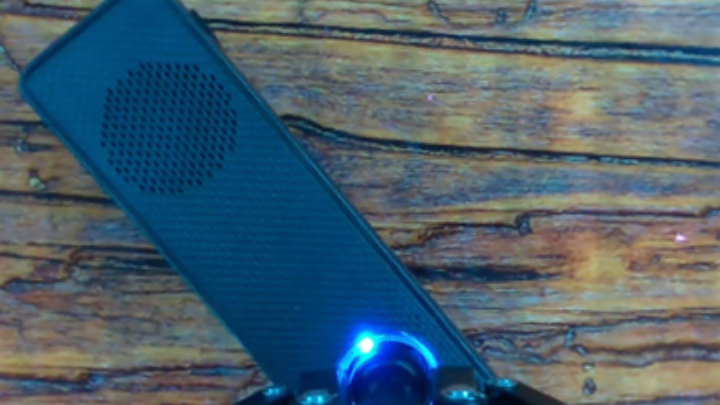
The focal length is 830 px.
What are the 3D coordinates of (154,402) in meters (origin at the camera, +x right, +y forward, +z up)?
(-0.084, 0.346, -0.081)

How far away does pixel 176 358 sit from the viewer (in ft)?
1.129

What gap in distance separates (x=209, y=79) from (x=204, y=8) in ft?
0.207

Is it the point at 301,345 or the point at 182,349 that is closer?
the point at 301,345

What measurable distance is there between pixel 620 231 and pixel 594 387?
0.066m

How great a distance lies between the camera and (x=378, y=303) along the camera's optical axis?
0.285m

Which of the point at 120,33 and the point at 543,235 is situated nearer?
the point at 120,33

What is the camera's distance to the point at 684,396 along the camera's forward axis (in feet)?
1.129

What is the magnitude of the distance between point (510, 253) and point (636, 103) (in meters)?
0.079

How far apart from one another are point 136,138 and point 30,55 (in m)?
0.086

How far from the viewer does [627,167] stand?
1.091ft

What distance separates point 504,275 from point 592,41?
10.1 centimetres

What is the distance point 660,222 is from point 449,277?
3.51 inches

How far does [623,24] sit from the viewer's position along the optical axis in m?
0.325

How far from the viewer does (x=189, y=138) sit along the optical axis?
0.907ft

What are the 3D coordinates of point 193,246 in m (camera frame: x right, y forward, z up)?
(-0.056, 0.280, -0.015)

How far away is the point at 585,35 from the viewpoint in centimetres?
32.6

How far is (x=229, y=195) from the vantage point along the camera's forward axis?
279mm

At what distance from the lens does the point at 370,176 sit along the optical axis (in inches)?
13.17

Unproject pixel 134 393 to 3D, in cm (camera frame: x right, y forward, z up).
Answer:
(-9.2, 34.6, -7.8)
